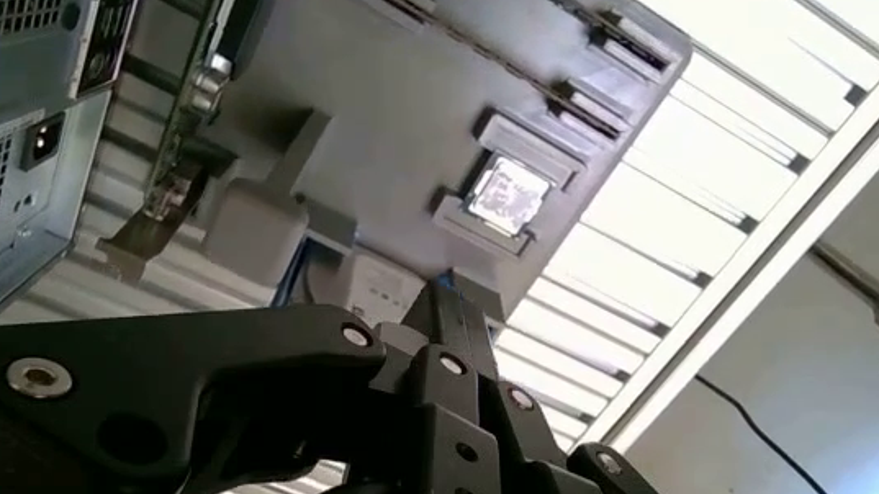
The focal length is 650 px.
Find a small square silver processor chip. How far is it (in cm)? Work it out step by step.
Position in the image: (509, 193)
Endpoints: (478, 179), (537, 212)
Apparent size = √((537 - 478)² + (212 - 179)²) = 68 px
True size ≈ 3.6 cm
Depth = focal length · true size / apparent size = 650 · 3.6 / 68 = 34.4 cm
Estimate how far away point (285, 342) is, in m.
0.098
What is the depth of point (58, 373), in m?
0.072
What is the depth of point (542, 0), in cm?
29.9
